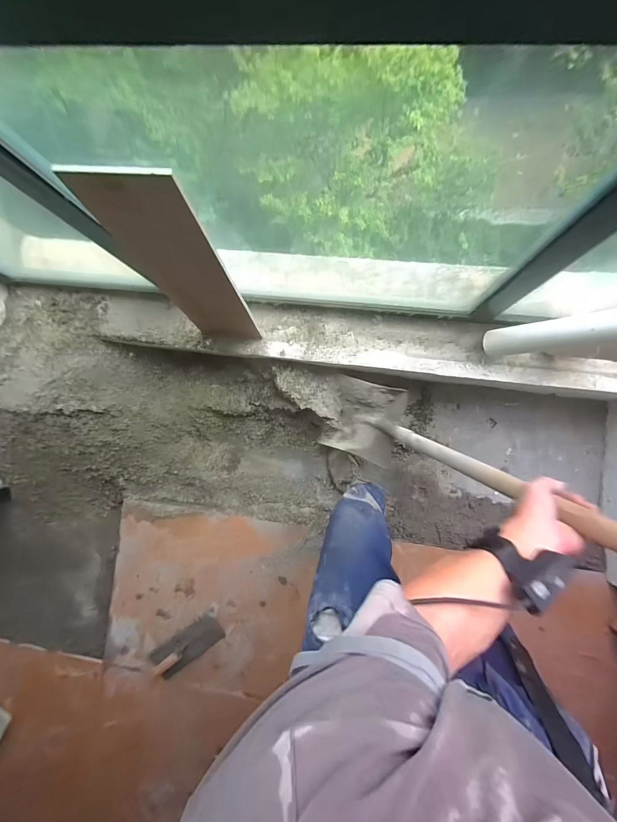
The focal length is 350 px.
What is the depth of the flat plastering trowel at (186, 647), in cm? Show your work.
Opposite edges: (155, 667), (219, 622)
Real span ≈ 27.4 cm
Apparent span = √((219 - 155)² + (667 - 622)²) = 78 px
Distance from the camera = focal length × real span / apparent span = 350 × 27.4 / 78 = 122.9 cm
